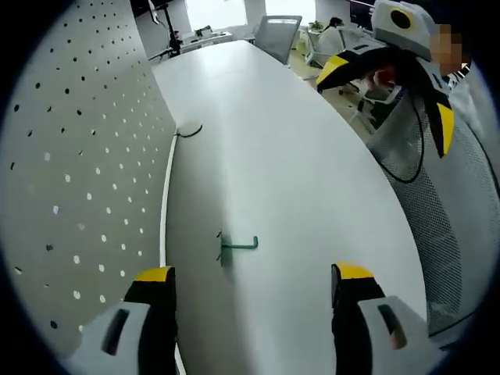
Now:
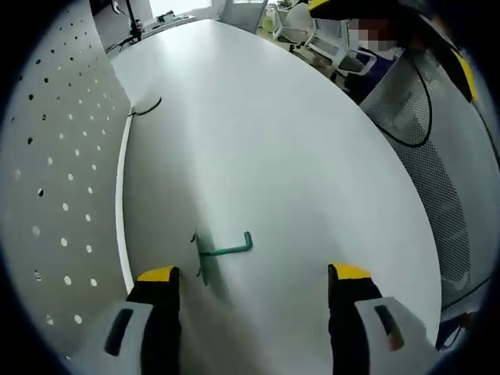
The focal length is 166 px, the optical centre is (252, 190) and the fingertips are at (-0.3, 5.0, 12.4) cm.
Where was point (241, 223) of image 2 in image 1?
[254, 229]
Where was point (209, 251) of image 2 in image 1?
[227, 244]
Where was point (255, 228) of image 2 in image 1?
[267, 233]
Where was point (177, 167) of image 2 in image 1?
[211, 182]
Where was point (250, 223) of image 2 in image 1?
[263, 228]
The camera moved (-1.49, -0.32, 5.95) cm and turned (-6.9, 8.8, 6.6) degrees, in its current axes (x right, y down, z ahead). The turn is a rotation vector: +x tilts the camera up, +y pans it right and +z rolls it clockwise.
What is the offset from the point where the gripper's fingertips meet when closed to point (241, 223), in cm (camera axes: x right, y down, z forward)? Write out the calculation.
In image 1: (254, 229)
Lens distortion: small
Corrected for the turn = (254, 229) rotated by (6.9, -8.8, -6.6) degrees = (232, 210)
Parallax in y = 210 − 223 = -13 px
Pixels from centre = 210 − 190 = 20 px
Depth = (focal length × move down − pixels from centre × move ahead) / parallax = (166 × (-0.32) − 20 × 5.95) / (-13) = (-53.12 − 119) / (-13) = -172.12 / (-13) = 13.2 cm
Right of the camera = (x − centre x) × depth / focal length = (241 − 252) × 13.2 / 166 = -0.9 cm
Down from the camera = (y − centre y) × depth / focal length = (223 − 190) × 13.2 / 166 = 2.6 cm
Offset = (right, down, depth) − fingertips = (-0.9, 2.6, 13.2) − (-0.3, 5.0, 12.4) = (-0.6, -2.4, 0.8) cm
Is that point where the fingertips would close? no
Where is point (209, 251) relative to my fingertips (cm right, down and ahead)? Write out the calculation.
In image 1: (227, 244)
Lens distortion: small
Corrected for the turn = (227, 244) rotated by (6.9, -8.8, -6.6) degrees = (207, 228)
Parallax in y = 228 − 251 = -23 px
Pixels from centre = 228 − 190 = 38 px
Depth = (focal length × move down − pixels from centre × move ahead) / parallax = (166 × (-0.32) − 38 × 5.95) / (-23) = (-53.12 − 226.1) / (-23) = -279.22 / (-23) = 12.1 cm
Right of the camera ≈ -3.3 cm
Down from the camera ≈ 4.7 cm
Offset = (right, down, depth) − fingertips = (-3.3, 4.7, 12.1) − (-0.3, 5.0, 12.4) = (-3.0, -0.3, -0.3) cm
Is that point where the fingertips would close? maybe
